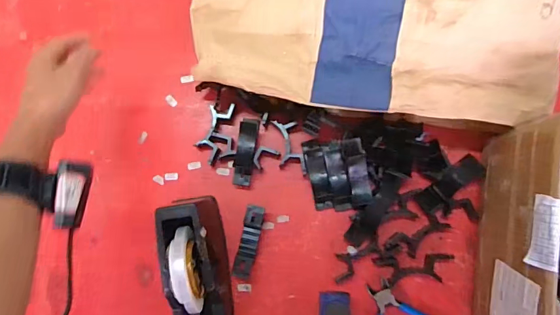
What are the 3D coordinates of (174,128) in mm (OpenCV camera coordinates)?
(-167, -46, 630)

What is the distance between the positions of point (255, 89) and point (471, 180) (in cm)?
31.7

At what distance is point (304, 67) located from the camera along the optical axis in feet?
1.705

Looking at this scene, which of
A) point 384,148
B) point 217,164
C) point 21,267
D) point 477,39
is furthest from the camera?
point 217,164

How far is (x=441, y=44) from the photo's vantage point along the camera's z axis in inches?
19.58

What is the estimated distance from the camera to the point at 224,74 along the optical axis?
1.734 ft

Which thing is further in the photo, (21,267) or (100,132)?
(100,132)

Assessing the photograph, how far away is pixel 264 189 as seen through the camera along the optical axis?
0.600m

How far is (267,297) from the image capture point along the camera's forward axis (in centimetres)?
58.7

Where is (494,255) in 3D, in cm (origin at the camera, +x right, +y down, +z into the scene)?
(25.0, 11.6, 49.8)

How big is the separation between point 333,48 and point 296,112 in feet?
0.387

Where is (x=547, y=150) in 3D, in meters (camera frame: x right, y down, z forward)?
(0.257, -0.006, 0.418)

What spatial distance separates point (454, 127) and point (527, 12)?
16.3cm

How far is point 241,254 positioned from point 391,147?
0.246 metres

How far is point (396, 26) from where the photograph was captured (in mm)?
501

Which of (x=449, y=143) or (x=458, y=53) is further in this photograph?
(x=449, y=143)

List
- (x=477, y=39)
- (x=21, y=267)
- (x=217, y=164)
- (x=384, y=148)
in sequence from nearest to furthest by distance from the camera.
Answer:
1. (x=21, y=267)
2. (x=477, y=39)
3. (x=384, y=148)
4. (x=217, y=164)

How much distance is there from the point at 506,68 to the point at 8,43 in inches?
28.95

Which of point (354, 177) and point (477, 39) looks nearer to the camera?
point (477, 39)

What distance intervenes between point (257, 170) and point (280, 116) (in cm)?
8.6

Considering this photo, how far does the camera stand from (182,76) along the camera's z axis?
0.624 m

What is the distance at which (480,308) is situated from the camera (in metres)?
0.526

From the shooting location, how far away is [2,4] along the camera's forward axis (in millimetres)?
663
